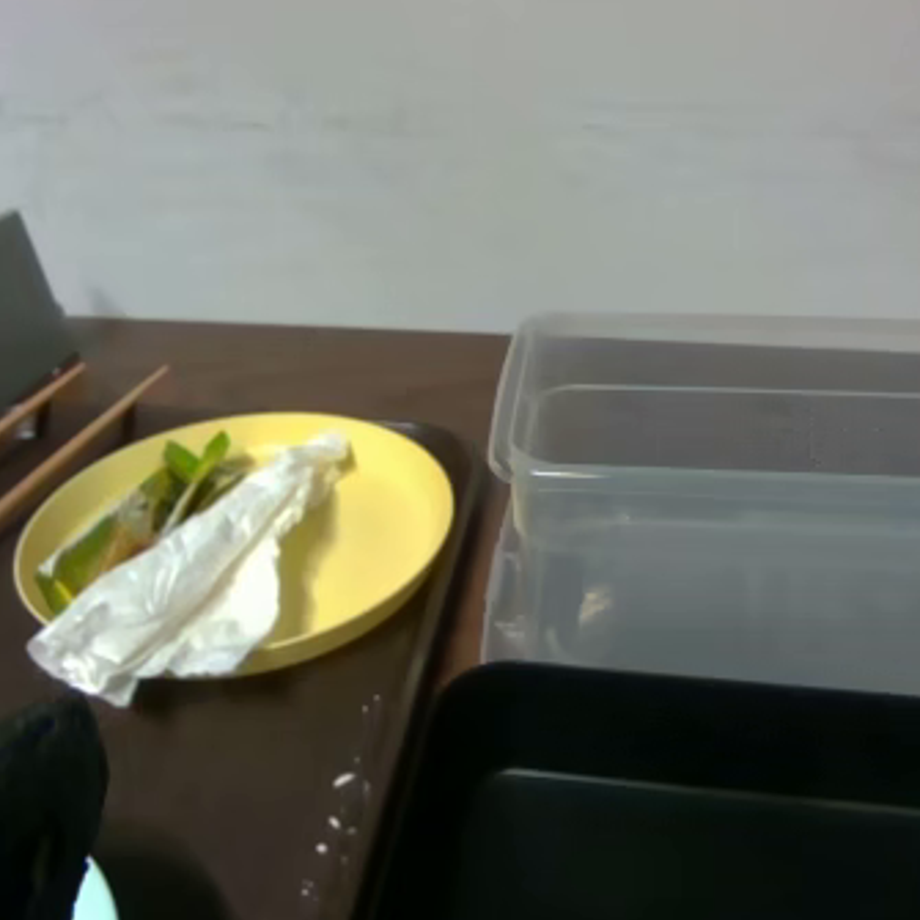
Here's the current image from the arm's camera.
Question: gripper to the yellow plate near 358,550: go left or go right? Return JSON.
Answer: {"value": "left"}

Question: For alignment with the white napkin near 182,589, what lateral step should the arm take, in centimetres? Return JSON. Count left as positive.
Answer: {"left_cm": 13.1}

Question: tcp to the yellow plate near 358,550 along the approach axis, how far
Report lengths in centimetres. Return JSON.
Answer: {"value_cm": 26.7}

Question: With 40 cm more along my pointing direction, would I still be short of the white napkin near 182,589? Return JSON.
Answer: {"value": false}

